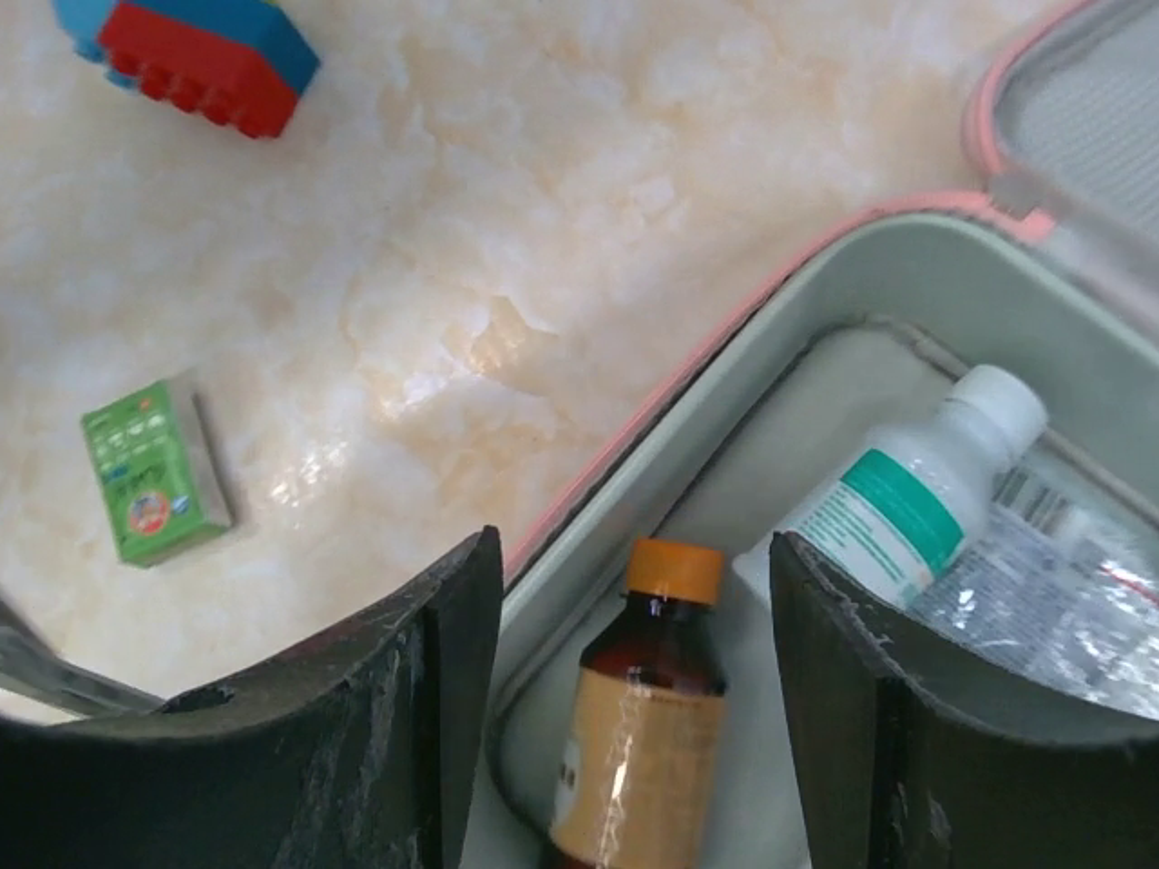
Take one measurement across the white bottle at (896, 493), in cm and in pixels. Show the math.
Real size ≈ 3.9 cm
Endpoints: (859, 454), (955, 555)
Size in pixels = √((955 − 859)² + (555 − 454)²) = 139 px
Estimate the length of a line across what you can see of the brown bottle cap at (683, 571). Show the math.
Real size ≈ 2.7 cm
Endpoints: (628, 562), (719, 578)
Size in pixels = √((719 − 628)² + (578 − 562)²) = 92 px
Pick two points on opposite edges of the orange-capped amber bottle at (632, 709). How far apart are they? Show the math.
Real size ≈ 4.1 cm
Endpoints: (577, 699), (719, 725)
Size in pixels = √((719 − 577)² + (725 − 699)²) = 144 px
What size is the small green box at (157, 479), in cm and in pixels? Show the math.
Real size ≈ 5.9 cm
Endpoints: (131, 395), (179, 551)
Size in pixels = √((179 − 131)² + (551 − 395)²) = 163 px
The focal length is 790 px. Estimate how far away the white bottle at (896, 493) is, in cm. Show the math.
Depth = focal length × real size / size in pixels = 790 × 3.9 / 139 = 22.2 cm
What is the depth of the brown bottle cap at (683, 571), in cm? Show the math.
Depth = focal length × real size / size in pixels = 790 × 2.7 / 92 = 23.2 cm
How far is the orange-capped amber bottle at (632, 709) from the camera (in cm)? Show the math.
Depth = focal length × real size / size in pixels = 790 × 4.1 / 144 = 22.5 cm
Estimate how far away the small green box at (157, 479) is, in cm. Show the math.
Depth = focal length × real size / size in pixels = 790 × 5.9 / 163 = 28.6 cm
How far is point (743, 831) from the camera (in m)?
0.247
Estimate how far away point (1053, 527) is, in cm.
24.3
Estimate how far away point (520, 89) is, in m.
0.310
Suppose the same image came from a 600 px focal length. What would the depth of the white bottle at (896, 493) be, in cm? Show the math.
Depth = focal length × real size / size in pixels = 600 × 3.9 / 139 = 16.8 cm
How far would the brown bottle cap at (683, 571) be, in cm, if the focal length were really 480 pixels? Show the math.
Depth = focal length × real size / size in pixels = 480 × 2.7 / 92 = 14.1 cm
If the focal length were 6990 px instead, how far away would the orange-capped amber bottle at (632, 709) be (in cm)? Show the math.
Depth = focal length × real size / size in pixels = 6990 × 4.1 / 144 = 199.0 cm
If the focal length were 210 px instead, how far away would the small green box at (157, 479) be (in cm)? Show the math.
Depth = focal length × real size / size in pixels = 210 × 5.9 / 163 = 7.6 cm
